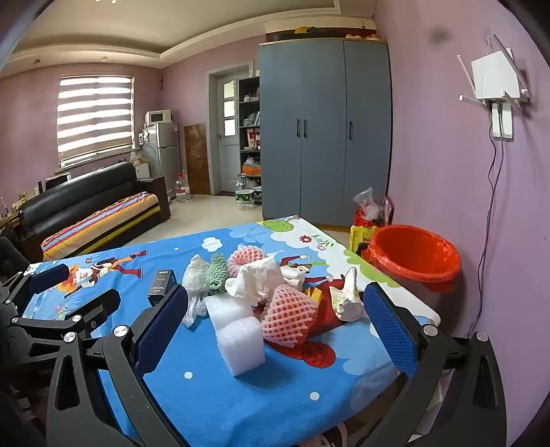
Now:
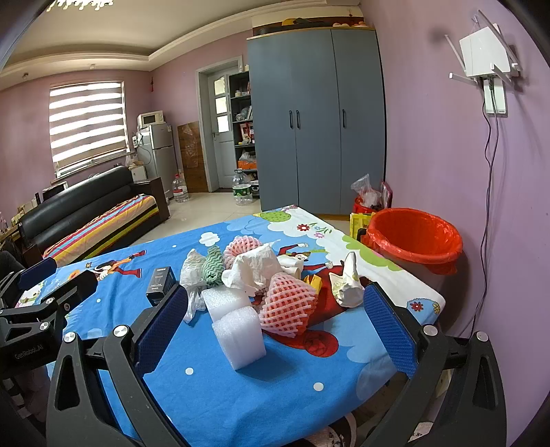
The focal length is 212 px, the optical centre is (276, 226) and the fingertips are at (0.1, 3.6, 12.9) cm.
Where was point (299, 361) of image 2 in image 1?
[296, 371]
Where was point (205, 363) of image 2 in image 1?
[203, 367]
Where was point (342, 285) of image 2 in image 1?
[342, 299]
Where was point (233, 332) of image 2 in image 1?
[235, 340]
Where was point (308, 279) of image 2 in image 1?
[309, 292]
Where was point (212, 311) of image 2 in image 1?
[214, 319]
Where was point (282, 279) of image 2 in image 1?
[285, 291]
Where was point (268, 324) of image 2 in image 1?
[269, 333]
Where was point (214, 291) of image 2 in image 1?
[216, 298]
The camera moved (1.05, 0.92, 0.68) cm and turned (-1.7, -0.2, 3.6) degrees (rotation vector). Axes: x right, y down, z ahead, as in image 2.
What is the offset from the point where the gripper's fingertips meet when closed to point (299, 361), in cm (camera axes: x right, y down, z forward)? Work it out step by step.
Match in image 1: (296, 371)
Lens distortion: too large to triangulate
Depth ≈ 23.9 cm
Right of the camera ≈ 3.0 cm
Down from the camera ≈ 17.9 cm
From the fingertips = (right, down, depth) - fingertips = (3.0, 17.9, 23.9) - (0.1, 3.6, 12.9) = (2.9, 14.3, 11.0) cm
Between the fingers? no
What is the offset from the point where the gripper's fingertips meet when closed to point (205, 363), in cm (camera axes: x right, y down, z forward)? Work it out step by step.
Match in image 1: (203, 367)
Lens distortion: too large to triangulate
Depth ≈ 24.0 cm
Right of the camera ≈ -10.0 cm
Down from the camera ≈ 19.2 cm
From the fingertips = (right, down, depth) - fingertips = (-10.0, 19.2, 24.0) - (0.1, 3.6, 12.9) = (-10.1, 15.6, 11.1) cm
Between the fingers? no
